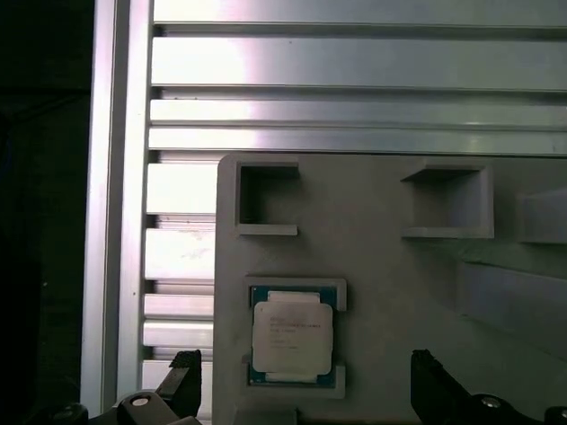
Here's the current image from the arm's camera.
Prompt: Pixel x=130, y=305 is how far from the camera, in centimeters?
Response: Approximately 21.6 centimeters

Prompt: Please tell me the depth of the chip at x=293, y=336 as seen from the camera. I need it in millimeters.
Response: Approximately 191 millimeters

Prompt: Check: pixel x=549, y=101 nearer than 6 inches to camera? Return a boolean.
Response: False

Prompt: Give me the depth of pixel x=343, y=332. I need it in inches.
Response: Approximately 8.1 inches

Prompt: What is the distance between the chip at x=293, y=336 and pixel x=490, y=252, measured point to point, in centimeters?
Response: Approximately 12.5 centimeters

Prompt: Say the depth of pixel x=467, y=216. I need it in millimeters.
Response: Approximately 183 millimeters

